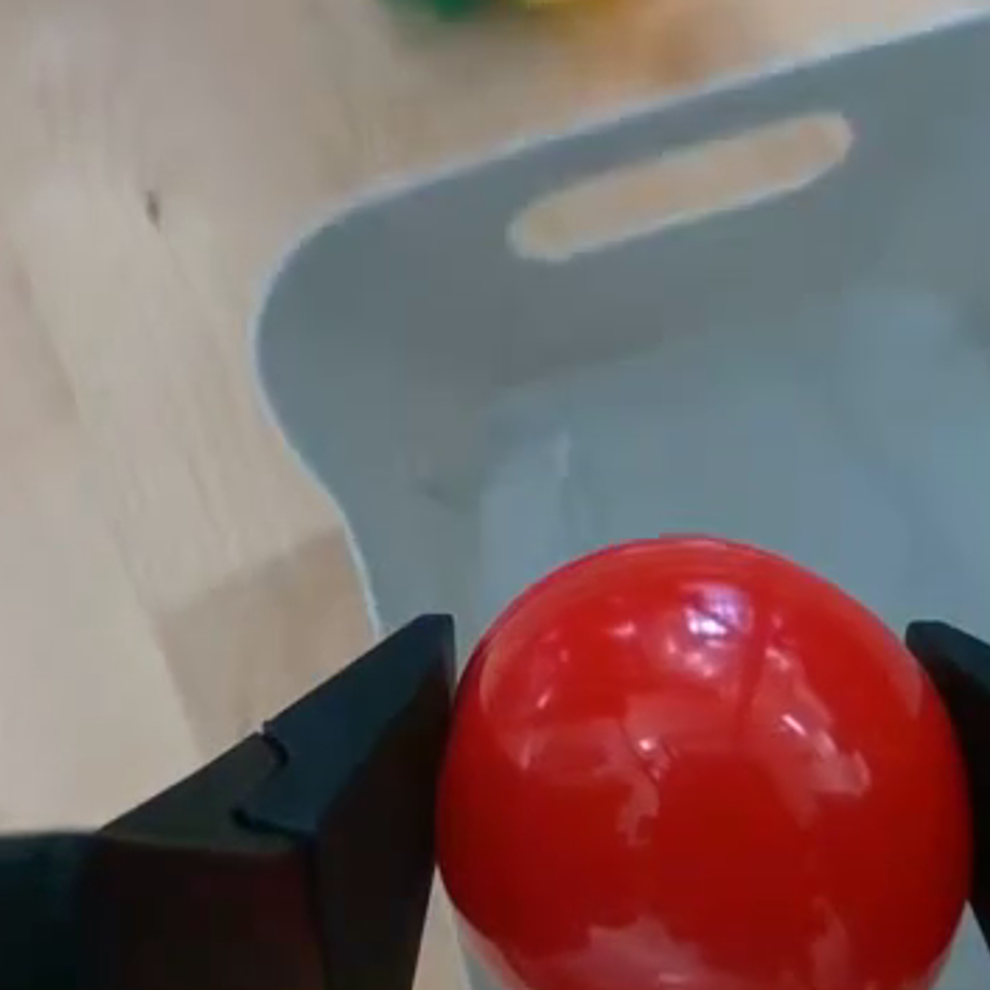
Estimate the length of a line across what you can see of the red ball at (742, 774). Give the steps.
Physical size ≈ 5.2 cm
Edges: (444, 774), (963, 774)
Apparent size = 963 - 444 = 519 px
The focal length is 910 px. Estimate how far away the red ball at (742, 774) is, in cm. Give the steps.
Distance = focal length * physical size / apparent size = 910 * 5.2 / 519 = 9.1 cm
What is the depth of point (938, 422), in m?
0.187
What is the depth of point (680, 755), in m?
0.084
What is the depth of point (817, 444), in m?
0.188
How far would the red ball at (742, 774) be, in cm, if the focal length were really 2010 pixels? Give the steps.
Distance = focal length * physical size / apparent size = 2010 * 5.2 / 519 = 20.1 cm
